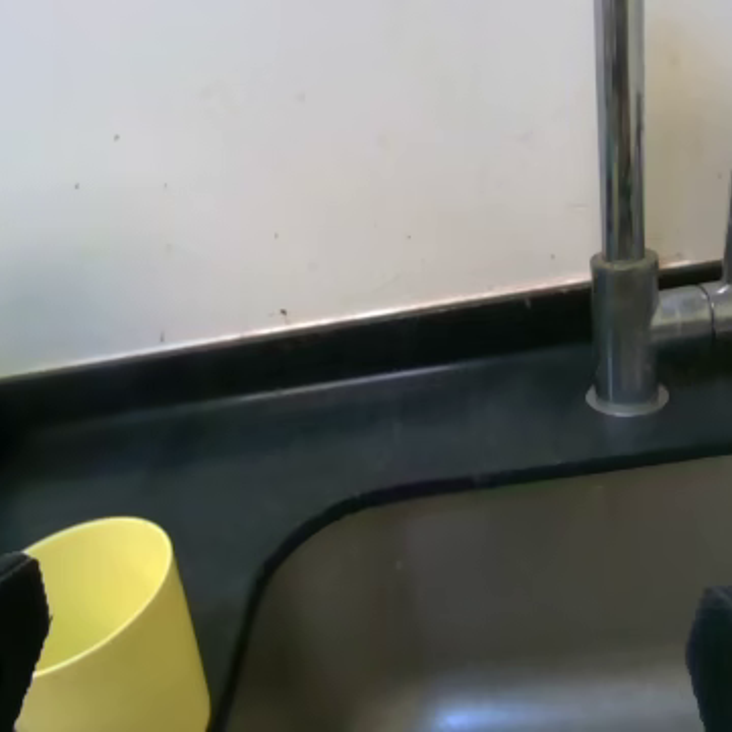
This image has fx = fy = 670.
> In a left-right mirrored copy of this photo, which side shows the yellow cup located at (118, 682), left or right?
right
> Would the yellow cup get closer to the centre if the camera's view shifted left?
yes
